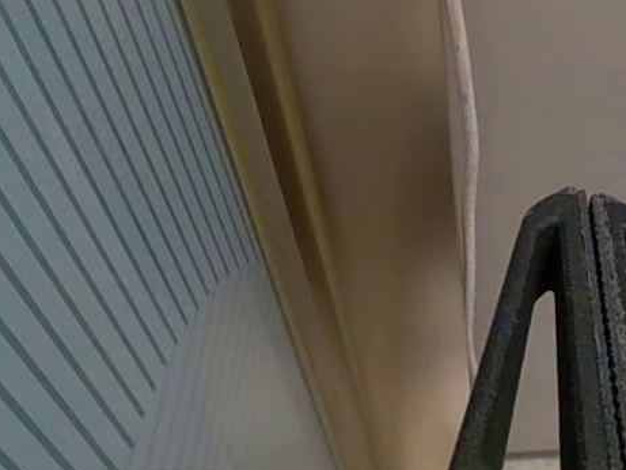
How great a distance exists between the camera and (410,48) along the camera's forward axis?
0.379 metres

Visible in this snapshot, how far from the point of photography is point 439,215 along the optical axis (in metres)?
0.462

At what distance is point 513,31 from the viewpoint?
0.406 metres

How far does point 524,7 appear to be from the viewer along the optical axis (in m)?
0.395

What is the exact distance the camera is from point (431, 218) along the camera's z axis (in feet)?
1.517

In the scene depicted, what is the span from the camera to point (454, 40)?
365 millimetres

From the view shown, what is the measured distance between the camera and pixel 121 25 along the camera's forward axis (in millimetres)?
276

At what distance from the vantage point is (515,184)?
18.95 inches

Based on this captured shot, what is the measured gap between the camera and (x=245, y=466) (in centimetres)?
38.7
